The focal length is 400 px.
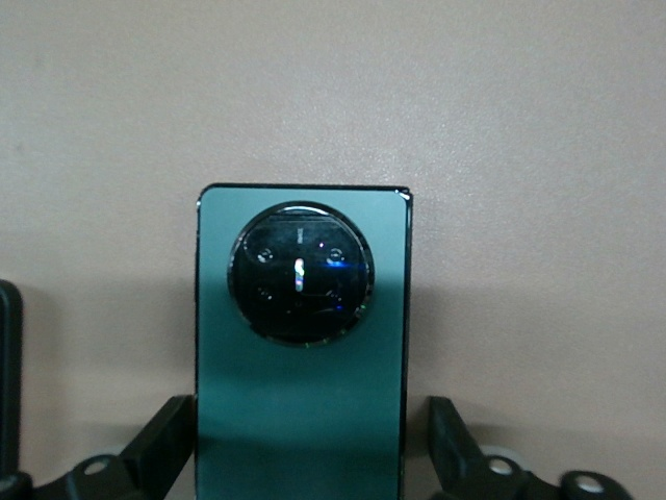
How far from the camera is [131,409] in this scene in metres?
0.145

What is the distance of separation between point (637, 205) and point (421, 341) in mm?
88

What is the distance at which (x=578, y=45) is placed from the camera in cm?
13.6

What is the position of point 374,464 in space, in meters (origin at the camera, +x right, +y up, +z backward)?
(0.012, -0.068, -0.130)

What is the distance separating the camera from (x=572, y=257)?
13.9cm

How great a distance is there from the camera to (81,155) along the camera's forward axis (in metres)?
0.142

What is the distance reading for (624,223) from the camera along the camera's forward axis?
0.453 ft

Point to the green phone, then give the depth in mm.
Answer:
(302, 417), 130 mm

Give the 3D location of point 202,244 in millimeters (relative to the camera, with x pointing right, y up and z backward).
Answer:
(-43, 3, -128)

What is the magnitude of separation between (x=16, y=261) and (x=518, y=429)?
7.46 inches

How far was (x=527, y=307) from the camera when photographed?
140 mm

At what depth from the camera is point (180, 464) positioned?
14.0cm

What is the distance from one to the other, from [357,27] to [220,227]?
0.083 m

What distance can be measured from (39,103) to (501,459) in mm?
187

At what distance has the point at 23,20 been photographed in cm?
14.1
